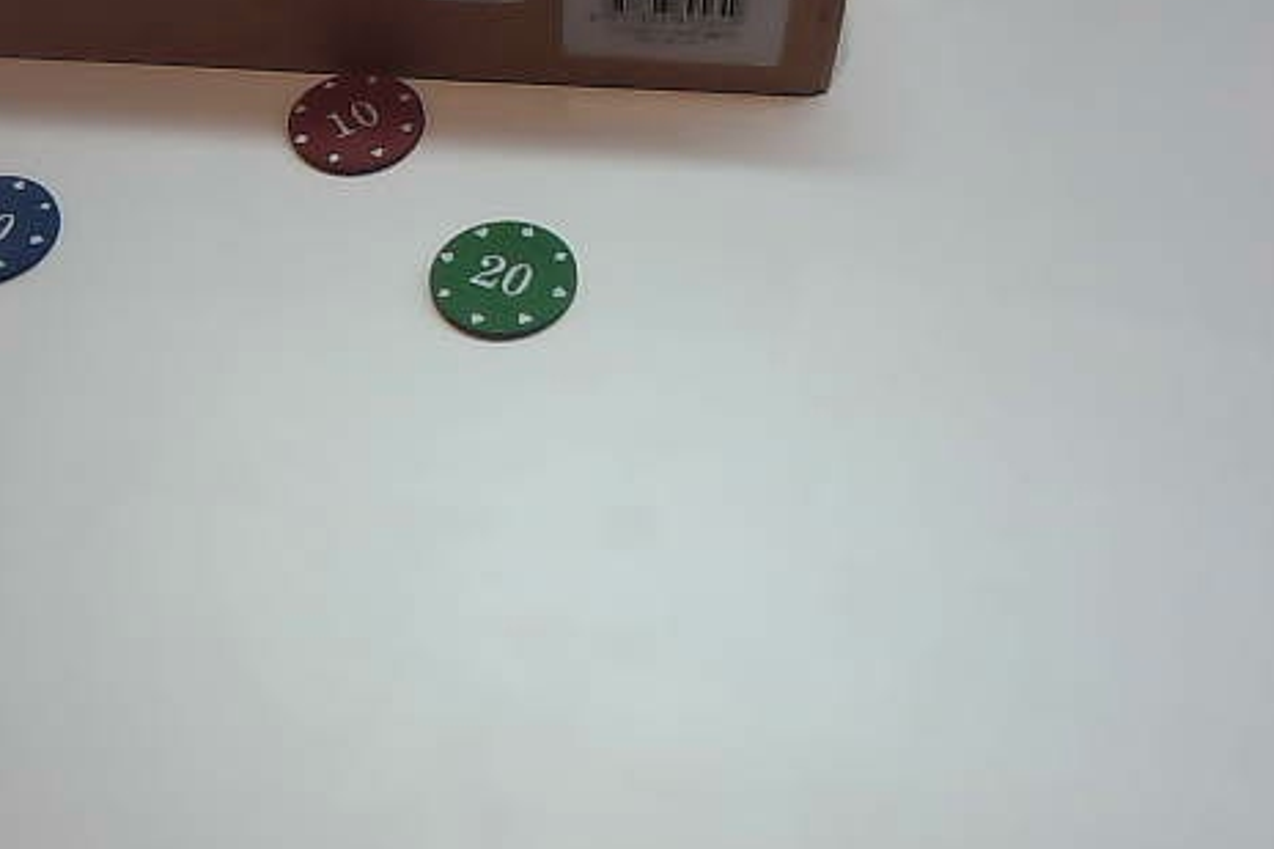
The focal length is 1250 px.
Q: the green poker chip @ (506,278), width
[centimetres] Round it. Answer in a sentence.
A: A grasp on the green poker chip @ (506,278) requires a jaw opening of about 4 centimetres.
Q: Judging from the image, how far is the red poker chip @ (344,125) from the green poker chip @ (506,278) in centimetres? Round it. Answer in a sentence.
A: The green poker chip @ (506,278) lies at a distance from the red poker chip @ (344,125) of about 8 centimetres.
